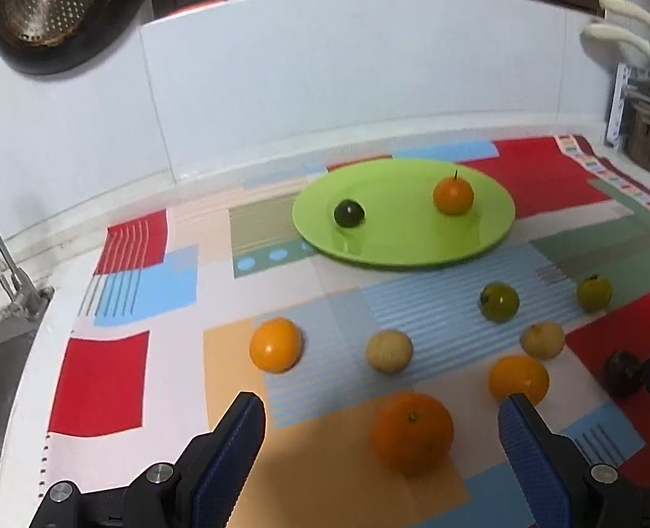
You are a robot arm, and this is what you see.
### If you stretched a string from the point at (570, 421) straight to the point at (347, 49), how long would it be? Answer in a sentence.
The point at (570, 421) and the point at (347, 49) are 17.3 inches apart.

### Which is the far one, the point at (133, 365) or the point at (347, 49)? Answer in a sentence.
Of the point at (133, 365) and the point at (347, 49), the one farther from the camera is the point at (347, 49).

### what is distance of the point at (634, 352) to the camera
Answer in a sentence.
The depth of the point at (634, 352) is 7.7 inches.

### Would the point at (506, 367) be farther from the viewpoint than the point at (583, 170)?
no

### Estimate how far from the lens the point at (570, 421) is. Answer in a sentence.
The point at (570, 421) sits 6.7 inches from the camera.

